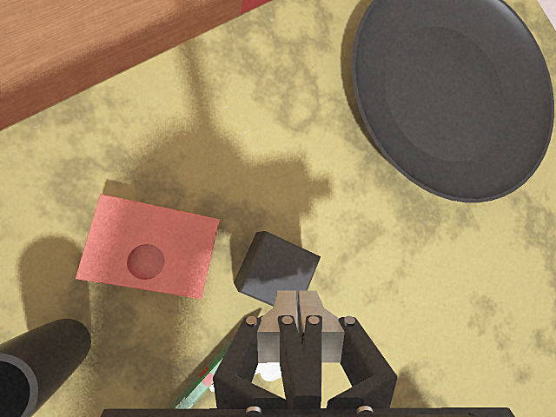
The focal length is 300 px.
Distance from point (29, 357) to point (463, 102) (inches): 13.6in
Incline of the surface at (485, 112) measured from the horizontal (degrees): 0°
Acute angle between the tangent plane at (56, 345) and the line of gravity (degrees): 1°
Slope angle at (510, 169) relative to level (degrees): 24°
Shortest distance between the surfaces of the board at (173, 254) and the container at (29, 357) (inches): 1.0in
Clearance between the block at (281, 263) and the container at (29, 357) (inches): 3.6in
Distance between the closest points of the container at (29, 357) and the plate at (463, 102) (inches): 9.1in
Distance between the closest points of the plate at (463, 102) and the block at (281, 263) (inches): 3.7in
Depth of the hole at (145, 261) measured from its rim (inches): 0.4in
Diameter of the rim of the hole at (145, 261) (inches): 0.9in
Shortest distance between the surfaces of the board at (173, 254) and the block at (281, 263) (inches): 0.8in
